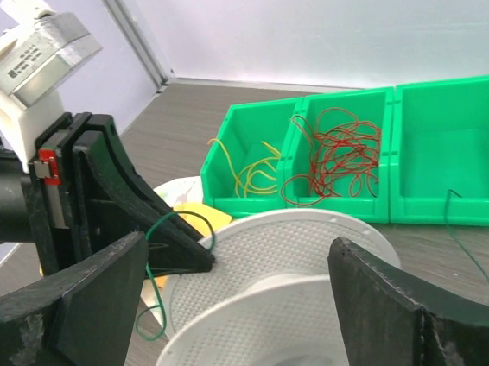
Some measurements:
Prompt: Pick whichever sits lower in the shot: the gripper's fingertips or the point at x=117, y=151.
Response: The gripper's fingertips are lower in the shot.

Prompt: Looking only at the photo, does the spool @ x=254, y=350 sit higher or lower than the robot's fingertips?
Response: In the photo, the spool @ x=254, y=350 appears lower than the robot's fingertips.

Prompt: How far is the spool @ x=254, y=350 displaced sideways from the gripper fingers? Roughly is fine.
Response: Right by 1 centimeter.

